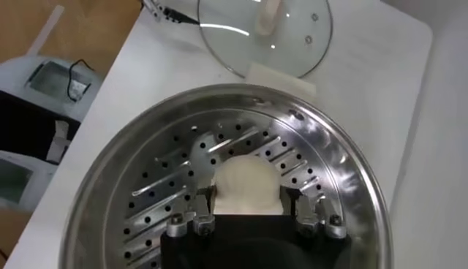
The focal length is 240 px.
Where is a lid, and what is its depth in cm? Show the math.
Pixel: (273, 33)
Edges: (203, 38), (330, 38)
Span in pixels = 330 − 203 = 127 px
Real span ≈ 26.3 cm
Distance from the camera = focal length × real span / span in pixels = 240 × 26.3 / 127 = 49.7 cm
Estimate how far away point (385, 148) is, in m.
0.486
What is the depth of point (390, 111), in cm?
50.1
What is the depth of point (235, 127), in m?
0.300
